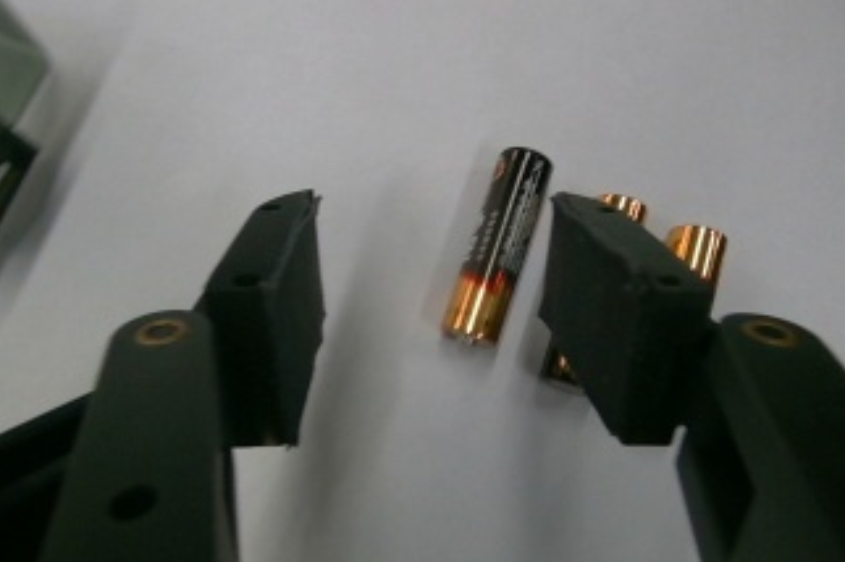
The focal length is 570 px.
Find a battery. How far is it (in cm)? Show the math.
Position in the image: (476, 311)
Edges: (467, 339), (532, 150)
Size in pixels = √((532 − 467)² + (339 − 150)²) = 200 px
Real size ≈ 5.0 cm
Distance from the camera = focal length × real size ÷ size in pixels = 570 × 5.0 ÷ 200 = 14.2 cm
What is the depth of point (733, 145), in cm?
15.7
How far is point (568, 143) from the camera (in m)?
0.15
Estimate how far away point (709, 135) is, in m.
0.16
